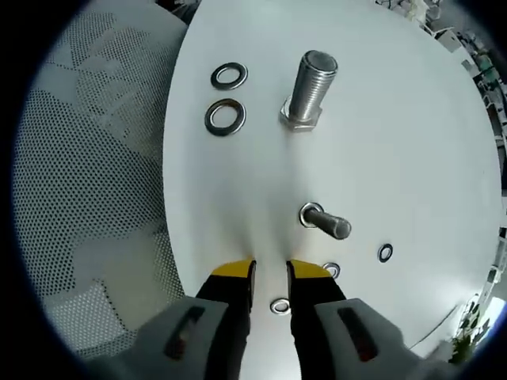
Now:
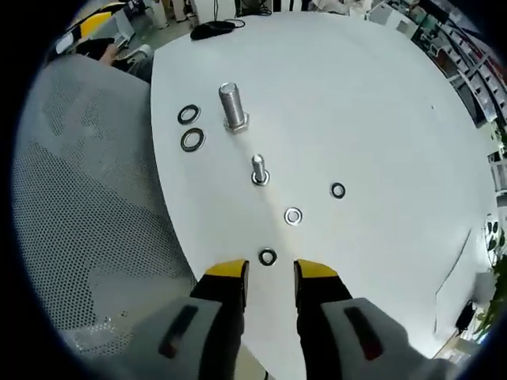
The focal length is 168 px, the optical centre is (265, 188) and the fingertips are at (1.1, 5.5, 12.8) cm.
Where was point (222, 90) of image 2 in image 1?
[309, 62]
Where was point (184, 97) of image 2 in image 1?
[229, 52]
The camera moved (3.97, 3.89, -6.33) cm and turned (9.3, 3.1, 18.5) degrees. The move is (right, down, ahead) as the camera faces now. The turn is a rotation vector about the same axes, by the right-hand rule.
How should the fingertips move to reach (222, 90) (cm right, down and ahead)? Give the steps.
Match in image 1: (309, 62)
Lens distortion: too large to triangulate
Depth ~ 13.6 cm
Right of the camera ~ -4.1 cm
Down from the camera ~ -9.3 cm
Offset = (right, down, depth) - fingertips = (-4.1, -9.3, 13.6) - (1.1, 5.5, 12.8) = (-5.2, -14.8, 0.8) cm
Would the fingertips close on that exact spot? no
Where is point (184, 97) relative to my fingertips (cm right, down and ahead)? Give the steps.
Match in image 1: (229, 52)
Lens distortion: too large to triangulate
Depth ~ 21.6 cm
Right of the camera ~ -12.9 cm
Down from the camera ~ -14.4 cm
Offset = (right, down, depth) - fingertips = (-12.9, -14.4, 21.6) - (1.1, 5.5, 12.8) = (-14.0, -19.9, 8.8) cm
Would the fingertips close on that exact spot? no
